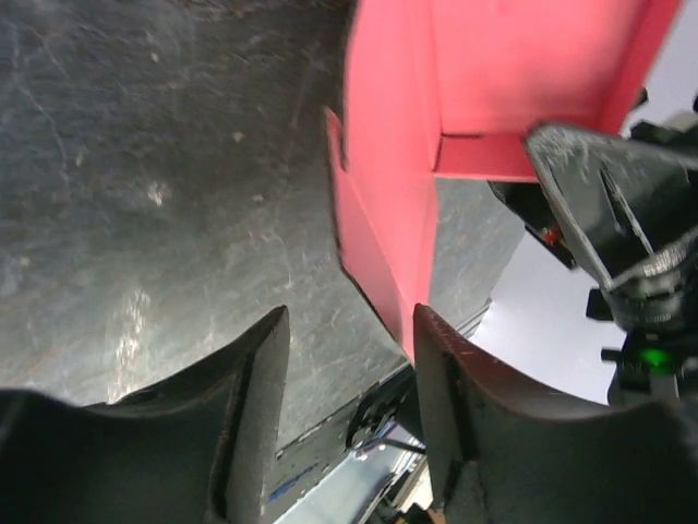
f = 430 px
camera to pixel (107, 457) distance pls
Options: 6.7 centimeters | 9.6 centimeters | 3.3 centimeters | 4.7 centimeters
4.7 centimeters
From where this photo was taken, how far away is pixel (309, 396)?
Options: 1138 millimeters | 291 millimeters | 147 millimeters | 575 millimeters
291 millimeters
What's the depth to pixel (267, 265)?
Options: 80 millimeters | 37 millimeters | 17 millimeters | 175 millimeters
175 millimeters
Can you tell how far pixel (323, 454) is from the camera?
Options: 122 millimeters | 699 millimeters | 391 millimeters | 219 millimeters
391 millimeters
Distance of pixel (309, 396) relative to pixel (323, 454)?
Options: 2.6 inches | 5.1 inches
5.1 inches
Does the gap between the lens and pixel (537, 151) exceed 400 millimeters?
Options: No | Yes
No
